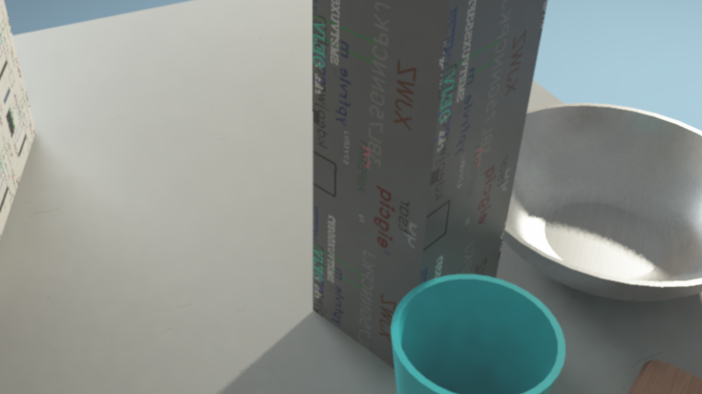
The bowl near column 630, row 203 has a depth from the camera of 21.1 inches.
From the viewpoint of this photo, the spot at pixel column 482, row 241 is 16.4 inches away.
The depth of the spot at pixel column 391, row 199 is 14.5 inches.
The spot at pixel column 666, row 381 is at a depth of 16.4 inches.
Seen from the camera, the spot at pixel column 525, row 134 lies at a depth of 21.2 inches.
